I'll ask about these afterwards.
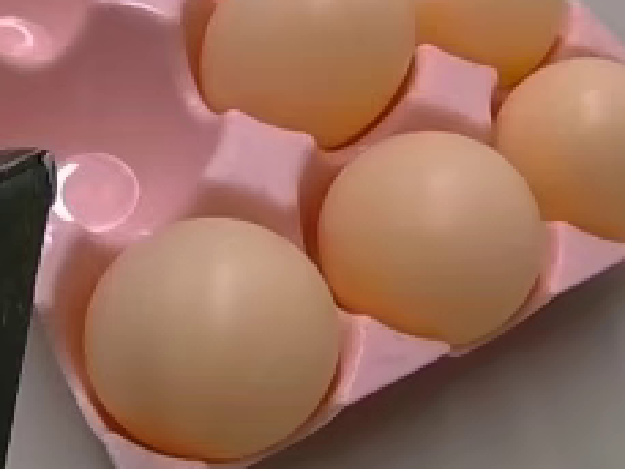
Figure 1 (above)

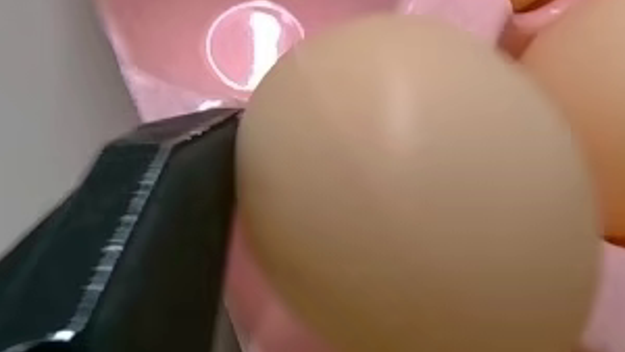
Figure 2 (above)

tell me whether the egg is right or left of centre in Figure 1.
left

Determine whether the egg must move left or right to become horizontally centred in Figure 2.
left

